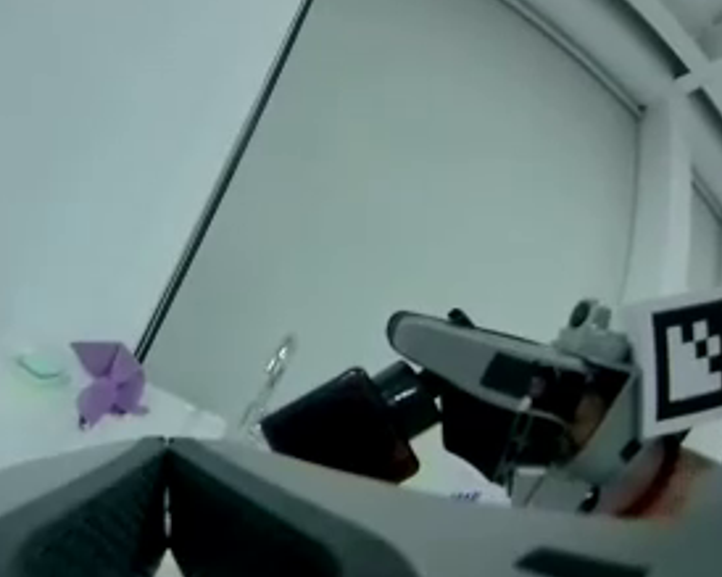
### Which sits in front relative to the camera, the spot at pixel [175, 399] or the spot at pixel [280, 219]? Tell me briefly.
The spot at pixel [175, 399].

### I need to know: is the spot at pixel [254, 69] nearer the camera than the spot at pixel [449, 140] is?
Yes

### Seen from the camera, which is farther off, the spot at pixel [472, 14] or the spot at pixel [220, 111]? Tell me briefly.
It would be the spot at pixel [472, 14].

